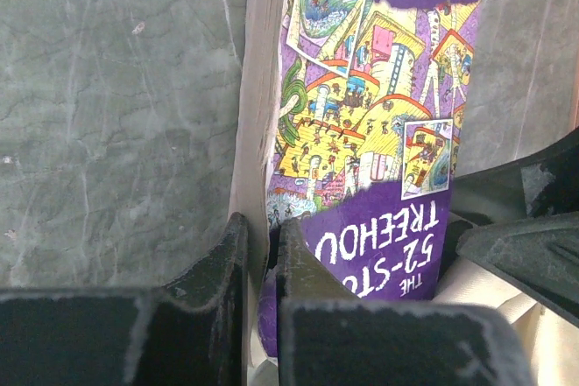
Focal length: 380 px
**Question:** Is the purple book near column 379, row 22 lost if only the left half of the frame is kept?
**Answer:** yes

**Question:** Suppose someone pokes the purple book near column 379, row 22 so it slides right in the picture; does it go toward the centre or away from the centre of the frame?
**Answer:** away from the centre

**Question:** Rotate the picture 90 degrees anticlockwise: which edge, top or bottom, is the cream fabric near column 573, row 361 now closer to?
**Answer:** top

